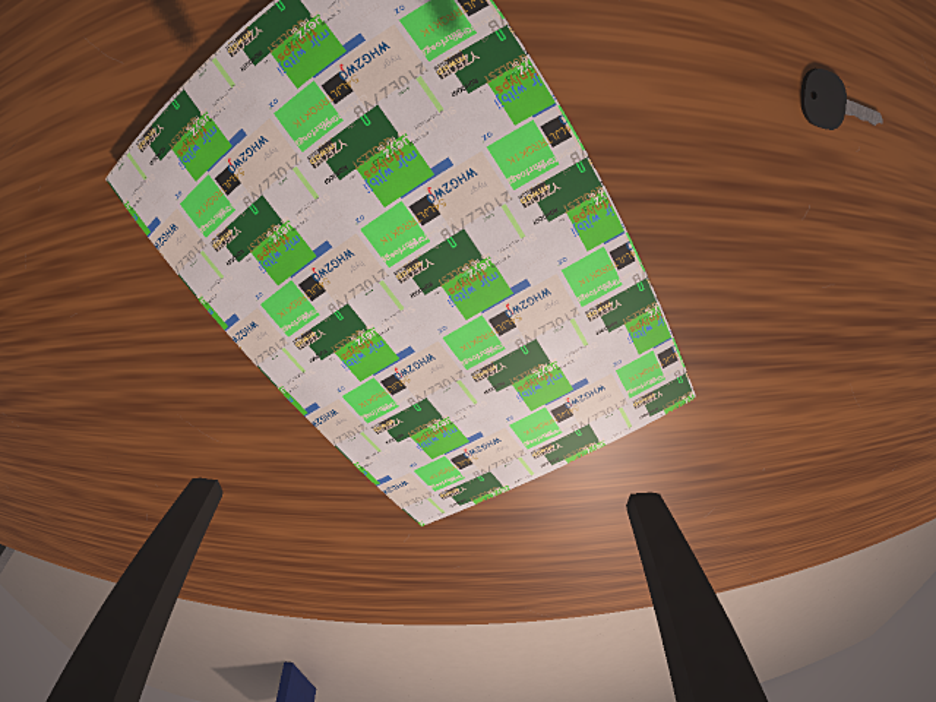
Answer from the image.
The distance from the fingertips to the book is 109 millimeters.
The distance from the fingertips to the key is 232 millimeters.
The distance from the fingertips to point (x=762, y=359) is 213 millimeters.
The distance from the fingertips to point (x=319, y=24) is 155 millimeters.
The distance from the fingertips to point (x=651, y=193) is 153 millimeters.
